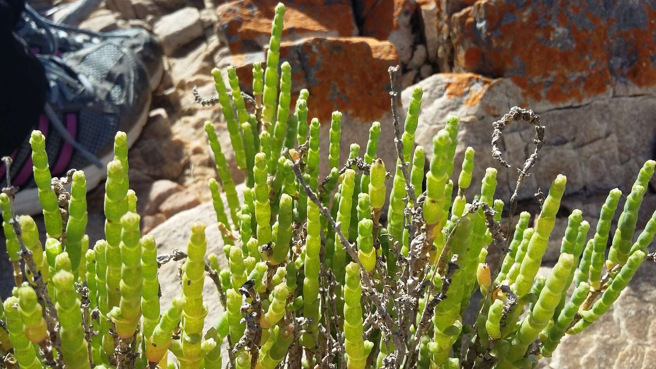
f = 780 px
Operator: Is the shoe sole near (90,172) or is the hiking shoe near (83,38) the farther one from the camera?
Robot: the hiking shoe
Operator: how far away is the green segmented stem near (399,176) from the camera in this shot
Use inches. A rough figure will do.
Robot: around 14 inches
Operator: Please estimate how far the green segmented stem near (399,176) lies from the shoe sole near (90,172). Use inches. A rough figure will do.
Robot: around 15 inches
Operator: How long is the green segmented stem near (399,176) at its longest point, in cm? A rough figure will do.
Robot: around 7 centimetres
